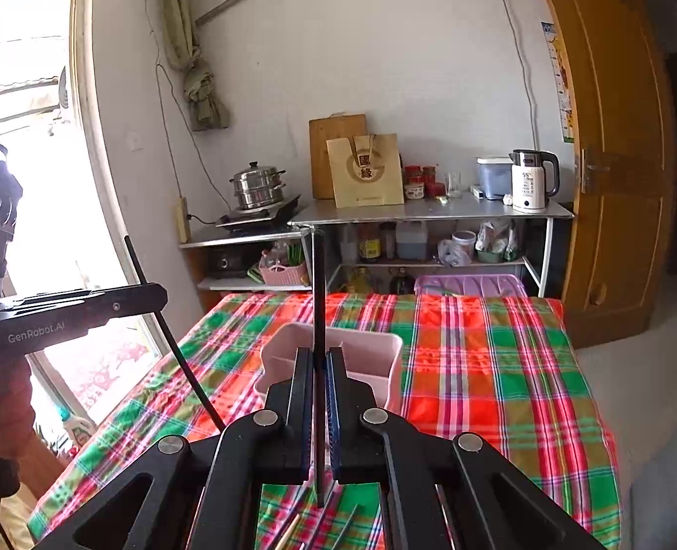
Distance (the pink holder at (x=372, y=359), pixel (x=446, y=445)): 0.9 feet.
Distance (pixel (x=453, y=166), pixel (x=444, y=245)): 1.3 feet.
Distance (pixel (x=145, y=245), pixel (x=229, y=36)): 4.3 feet.
